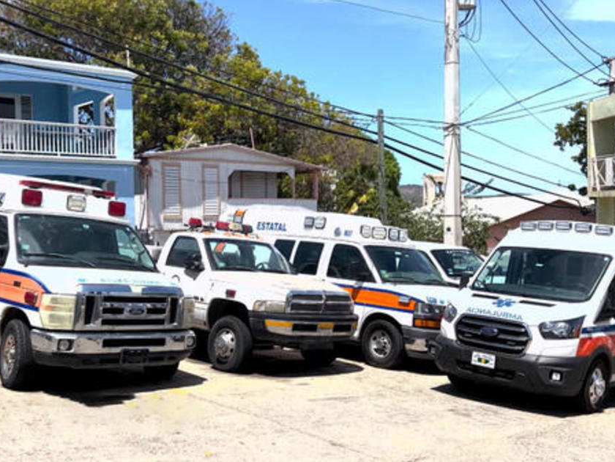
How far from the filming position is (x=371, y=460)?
23.1ft

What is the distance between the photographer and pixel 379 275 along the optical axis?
41.2 ft

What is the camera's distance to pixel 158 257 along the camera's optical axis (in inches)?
503

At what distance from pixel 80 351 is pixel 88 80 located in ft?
52.9

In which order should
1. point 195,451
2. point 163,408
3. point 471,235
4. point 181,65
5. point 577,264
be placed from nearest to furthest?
point 195,451
point 163,408
point 577,264
point 471,235
point 181,65

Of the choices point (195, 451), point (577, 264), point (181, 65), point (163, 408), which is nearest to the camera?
point (195, 451)

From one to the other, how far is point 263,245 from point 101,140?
502 inches

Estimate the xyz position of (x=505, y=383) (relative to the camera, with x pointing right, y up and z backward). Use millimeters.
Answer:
(2366, -1815, -9484)

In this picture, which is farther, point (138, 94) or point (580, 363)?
point (138, 94)

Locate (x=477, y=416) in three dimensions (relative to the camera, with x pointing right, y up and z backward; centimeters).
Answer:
(196, -213, -913)

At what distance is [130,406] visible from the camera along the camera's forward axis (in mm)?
8668

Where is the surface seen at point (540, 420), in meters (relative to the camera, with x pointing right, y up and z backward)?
(2.69, -2.18, -9.15)

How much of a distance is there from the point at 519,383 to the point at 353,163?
31.3 metres

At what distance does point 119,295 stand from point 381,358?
4.80 meters

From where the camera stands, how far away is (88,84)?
2305cm

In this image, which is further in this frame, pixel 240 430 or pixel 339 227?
pixel 339 227

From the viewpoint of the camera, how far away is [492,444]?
781 centimetres

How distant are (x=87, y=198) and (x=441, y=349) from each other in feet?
16.1

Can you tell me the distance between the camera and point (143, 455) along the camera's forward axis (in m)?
6.83

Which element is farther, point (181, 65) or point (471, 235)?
point (181, 65)

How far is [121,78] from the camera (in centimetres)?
2335

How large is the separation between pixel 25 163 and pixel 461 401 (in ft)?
52.7

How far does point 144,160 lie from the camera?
27.5m
